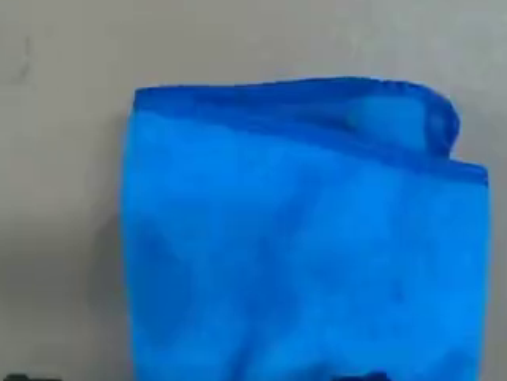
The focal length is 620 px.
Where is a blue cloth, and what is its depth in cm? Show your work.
Position in the image: (297, 315)
Edges: (131, 313), (481, 345)
Size in the image = sqrt((481 - 131)**2 + (345 - 313)**2) = 351 px
Actual size ~ 9.8 cm
Depth = focal length * actual size / size in the image = 620 * 9.8 / 351 = 17.3 cm
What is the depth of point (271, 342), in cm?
16.8
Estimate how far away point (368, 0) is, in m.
0.196
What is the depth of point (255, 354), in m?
0.169
